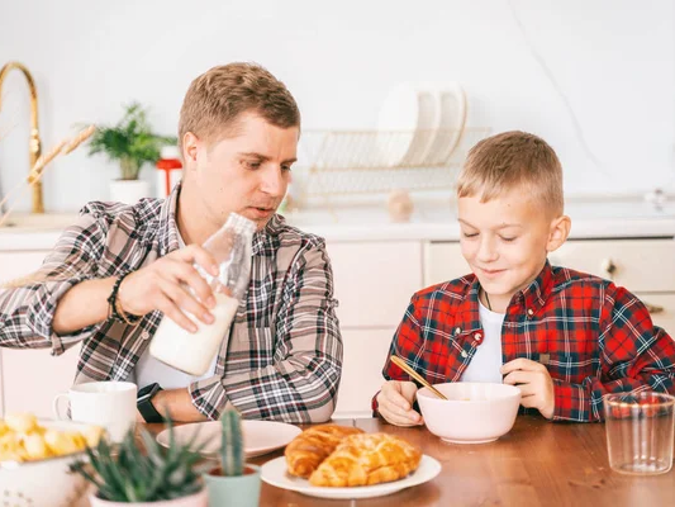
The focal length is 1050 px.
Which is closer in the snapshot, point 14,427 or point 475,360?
point 14,427

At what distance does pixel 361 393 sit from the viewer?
9.72ft

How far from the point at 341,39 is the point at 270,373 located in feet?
6.51

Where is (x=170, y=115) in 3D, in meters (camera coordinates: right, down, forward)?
(-0.55, -0.46, 3.47)

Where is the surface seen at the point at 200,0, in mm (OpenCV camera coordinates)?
(-449, -830, 3441)

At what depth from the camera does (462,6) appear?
342 centimetres

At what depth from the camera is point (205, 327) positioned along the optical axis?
1317 millimetres

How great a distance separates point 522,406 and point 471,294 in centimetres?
24

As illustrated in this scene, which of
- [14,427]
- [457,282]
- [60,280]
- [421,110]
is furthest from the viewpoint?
[421,110]

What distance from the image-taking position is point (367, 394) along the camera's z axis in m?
2.96

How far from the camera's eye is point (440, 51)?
3.44 m

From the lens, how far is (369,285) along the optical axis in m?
2.94

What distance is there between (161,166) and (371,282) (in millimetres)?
802

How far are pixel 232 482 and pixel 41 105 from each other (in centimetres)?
271

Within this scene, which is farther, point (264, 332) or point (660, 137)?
point (660, 137)

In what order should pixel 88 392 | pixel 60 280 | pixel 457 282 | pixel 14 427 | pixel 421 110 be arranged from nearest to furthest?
pixel 14 427, pixel 88 392, pixel 60 280, pixel 457 282, pixel 421 110

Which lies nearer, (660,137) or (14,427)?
(14,427)

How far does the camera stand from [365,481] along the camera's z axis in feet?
3.86

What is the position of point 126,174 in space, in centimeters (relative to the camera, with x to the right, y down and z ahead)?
(-69, -26, 342)

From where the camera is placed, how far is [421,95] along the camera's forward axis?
10.8ft

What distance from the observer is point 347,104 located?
3461 millimetres

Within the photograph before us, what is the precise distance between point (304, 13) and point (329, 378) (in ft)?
6.55

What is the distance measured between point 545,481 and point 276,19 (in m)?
2.46
